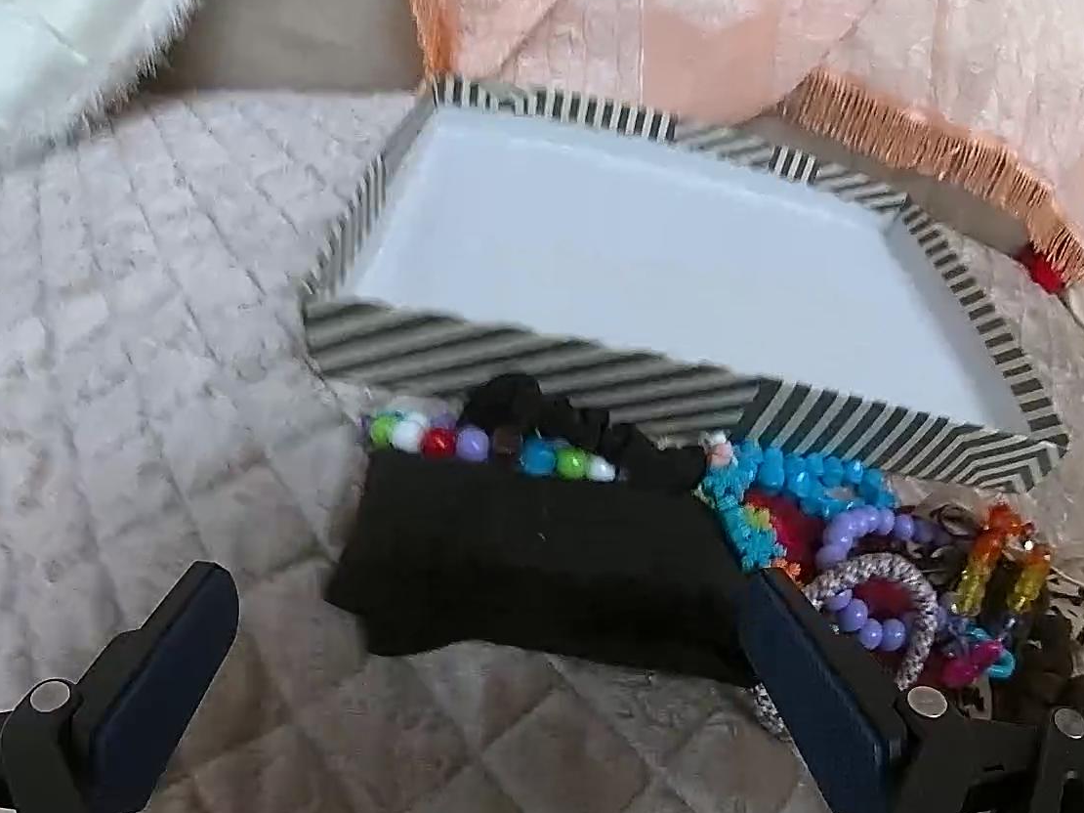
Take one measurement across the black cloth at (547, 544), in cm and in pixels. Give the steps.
Physical size ≈ 4.4 cm
Edges: (538, 650), (553, 478)
Size in the image = sqrt((553 - 538)^2 + (650 - 478)^2) = 173 px
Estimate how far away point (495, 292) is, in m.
0.239
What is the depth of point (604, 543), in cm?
13.7
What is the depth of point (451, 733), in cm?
12.9
